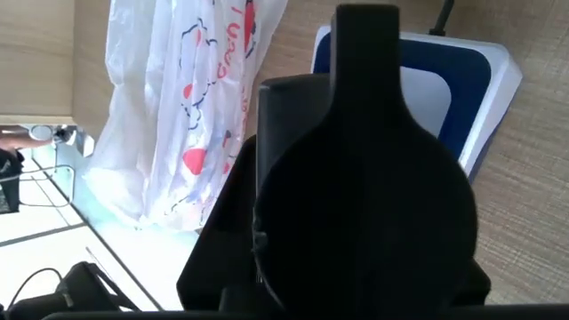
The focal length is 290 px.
1. What distance separates the point at column 528, row 60 from the camera (centimetres)?
14.9cm
2. What is the direct line distance between the point at column 59, row 160 and the point at column 542, row 100 (centimetres)?
323.5cm
3. At what distance from the camera does the point at column 436, row 94 appear (centimetres)?
12.1cm
4. What's the distance to the point at column 133, row 118 from the camera position (centimetres)?
33.0cm
